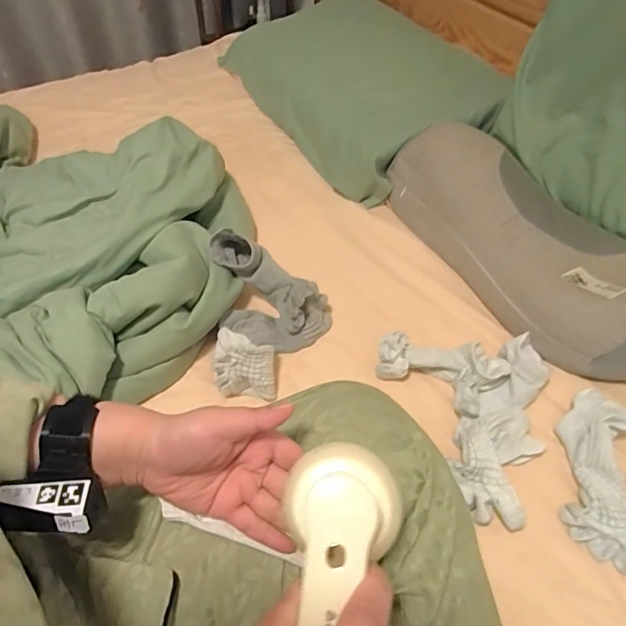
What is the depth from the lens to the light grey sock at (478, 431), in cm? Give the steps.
Opposite edges: (514, 337), (514, 531)
Actual size parallel to the image plane ≈ 22.7 cm
Size in the image = 531 - 337 = 194 px
Focal length ≈ 470 px
Distance = focal length · actual size / size in the image = 470 · 22.7 / 194 = 55.0 cm
